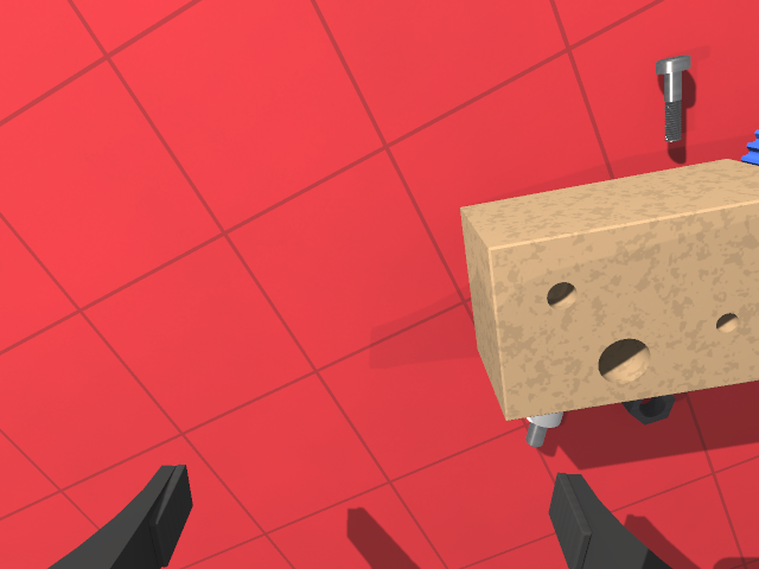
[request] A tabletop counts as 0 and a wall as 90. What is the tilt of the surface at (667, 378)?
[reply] 0°
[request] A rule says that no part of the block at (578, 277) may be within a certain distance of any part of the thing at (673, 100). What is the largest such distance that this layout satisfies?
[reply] 0.9 centimetres
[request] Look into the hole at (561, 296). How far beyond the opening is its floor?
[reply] 0.6 centimetres
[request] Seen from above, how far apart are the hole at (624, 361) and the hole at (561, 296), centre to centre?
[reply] 2.4 centimetres
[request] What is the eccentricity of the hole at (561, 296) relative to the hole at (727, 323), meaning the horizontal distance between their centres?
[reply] 4.0 centimetres
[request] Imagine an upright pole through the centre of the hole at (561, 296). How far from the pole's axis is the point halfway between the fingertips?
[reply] 6.5 centimetres
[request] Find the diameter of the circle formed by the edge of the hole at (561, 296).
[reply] 0.7 centimetres
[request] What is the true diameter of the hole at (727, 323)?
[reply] 0.5 centimetres
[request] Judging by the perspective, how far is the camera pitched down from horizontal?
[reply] 68°
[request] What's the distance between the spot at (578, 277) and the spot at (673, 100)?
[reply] 5.6 centimetres
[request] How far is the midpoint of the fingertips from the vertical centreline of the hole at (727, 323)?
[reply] 9.2 centimetres
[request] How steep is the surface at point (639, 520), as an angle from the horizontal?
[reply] 0°
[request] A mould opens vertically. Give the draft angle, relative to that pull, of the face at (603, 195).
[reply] 0°
